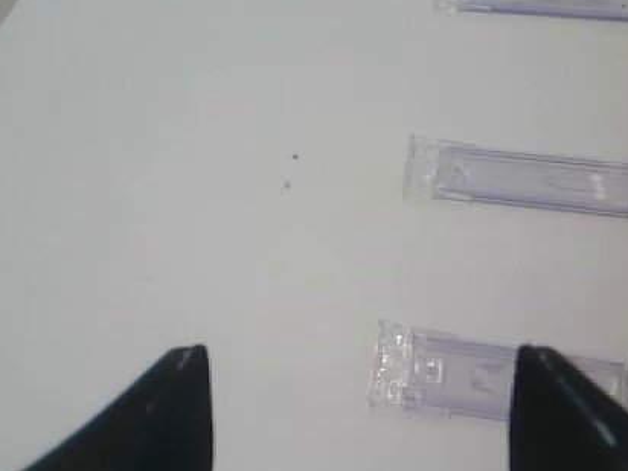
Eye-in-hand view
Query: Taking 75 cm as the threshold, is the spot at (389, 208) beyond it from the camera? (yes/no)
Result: No
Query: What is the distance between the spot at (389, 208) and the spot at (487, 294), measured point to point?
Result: Roughly 7.0 cm
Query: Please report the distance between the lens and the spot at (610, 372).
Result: Roughly 31.7 cm
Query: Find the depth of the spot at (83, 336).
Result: Roughly 36.4 cm
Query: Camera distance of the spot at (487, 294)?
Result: Roughly 34.8 cm
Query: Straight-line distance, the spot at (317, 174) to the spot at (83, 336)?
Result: Roughly 14.2 cm
